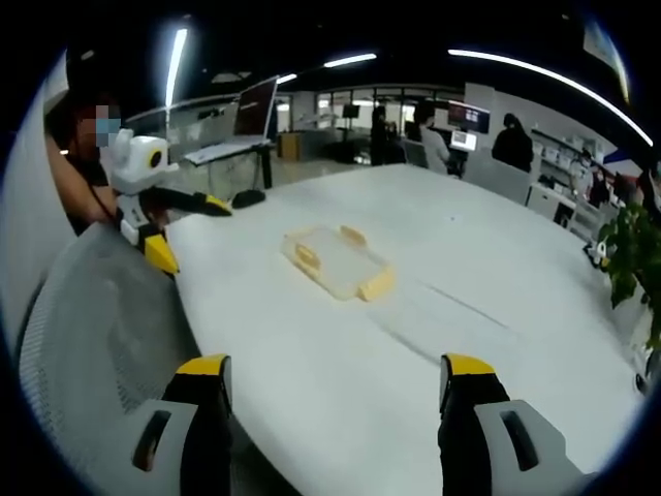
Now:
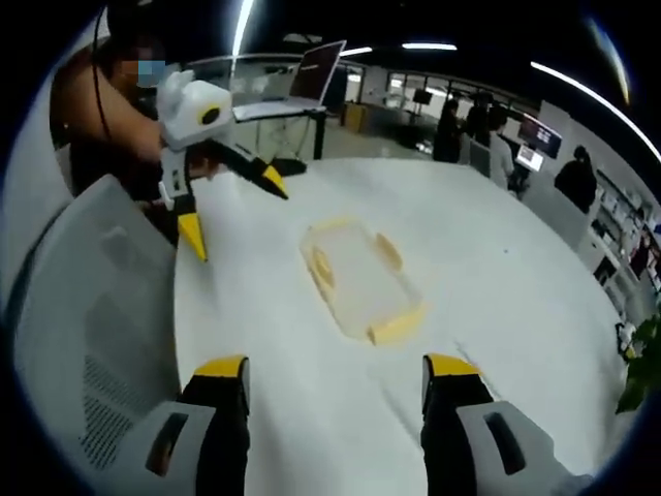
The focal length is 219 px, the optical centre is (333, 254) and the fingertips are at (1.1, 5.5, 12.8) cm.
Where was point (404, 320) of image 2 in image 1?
[381, 280]
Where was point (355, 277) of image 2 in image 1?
[333, 260]
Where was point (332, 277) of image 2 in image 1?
[316, 260]
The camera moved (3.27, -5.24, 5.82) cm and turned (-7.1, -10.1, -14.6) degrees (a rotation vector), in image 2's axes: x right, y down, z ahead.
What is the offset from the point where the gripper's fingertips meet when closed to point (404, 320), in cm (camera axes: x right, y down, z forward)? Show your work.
Match in image 1: (381, 280)
Lens distortion: too large to triangulate
Depth by eye ≈ 22.9 cm
Right of the camera ≈ 8.0 cm
Down from the camera ≈ 7.4 cm
From the fingertips = (right, down, depth) - fingertips = (8.0, 7.4, 22.9) - (1.1, 5.5, 12.8) = (6.9, 1.9, 10.1) cm
Between the fingers? no
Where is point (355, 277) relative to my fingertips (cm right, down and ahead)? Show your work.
Match in image 1: (333, 260)
Lens distortion: small
With the camera's turn undone = (333, 260) rotated by (7.1, 10.1, 14.6) degrees = (374, 238)
Disparity in y = 238 - 277 = -39 px
Pixels from centre = 238 - 254 = -16 px
Depth = (focal length * move down - pixels from centre * move ahead) / disparity = (219 * (-5.24) - (-16) * 5.82) / (-39) = (-1147.56 - (-93.12)) / (-39) = -1054.44 / (-39) = 27.0 cm
Right of the camera = (x - centre x) * depth / focal length = (355 - 333) * 27.0 / 219 = 2.7 cm
Down from the camera = (y - centre y) * depth / focal length = (277 - 254) * 27.0 / 219 = 2.8 cm
From the fingertips = (right, down, depth) - fingertips = (2.7, 2.8, 27.0) - (1.1, 5.5, 12.8) = (1.6, -2.7, 14.2) cm
Between the fingers? no
